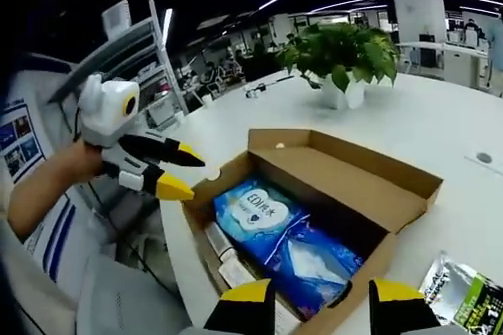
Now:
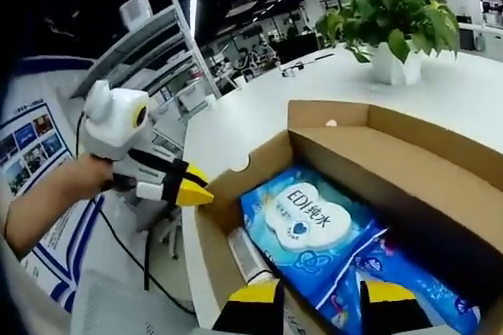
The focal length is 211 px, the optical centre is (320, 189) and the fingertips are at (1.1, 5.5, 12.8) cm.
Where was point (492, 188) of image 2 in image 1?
[397, 188]
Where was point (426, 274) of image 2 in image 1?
[335, 242]
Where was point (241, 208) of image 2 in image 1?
[214, 207]
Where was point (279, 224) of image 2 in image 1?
[241, 216]
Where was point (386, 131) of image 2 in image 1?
[322, 150]
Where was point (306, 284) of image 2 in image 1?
[257, 250]
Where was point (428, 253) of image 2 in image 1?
[336, 229]
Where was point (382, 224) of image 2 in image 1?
[307, 212]
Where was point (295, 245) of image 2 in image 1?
[251, 228]
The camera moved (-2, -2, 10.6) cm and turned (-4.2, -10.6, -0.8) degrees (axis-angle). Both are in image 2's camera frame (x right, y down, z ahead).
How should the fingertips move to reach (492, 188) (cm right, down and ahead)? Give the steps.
Same point in image 1: (397, 188)
Lens distortion: too large to triangulate
Estimated depth ≈ 18.3 cm
Right of the camera ≈ 19.7 cm
Down from the camera ≈ -0.1 cm
From the fingertips = (right, down, depth) − fingertips = (19.7, -0.1, 18.3) − (1.1, 5.5, 12.8) = (18.6, -5.6, 5.5) cm
Between the fingers? no
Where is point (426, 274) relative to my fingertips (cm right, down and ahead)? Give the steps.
Same point in image 1: (335, 242)
Lens distortion: too large to triangulate
Estimated depth ≈ 14.0 cm
Right of the camera ≈ 8.2 cm
Down from the camera ≈ 6.6 cm
From the fingertips = (right, down, depth) − fingertips = (8.2, 6.6, 14.0) − (1.1, 5.5, 12.8) = (7.1, 1.1, 1.2) cm
Between the fingers? no
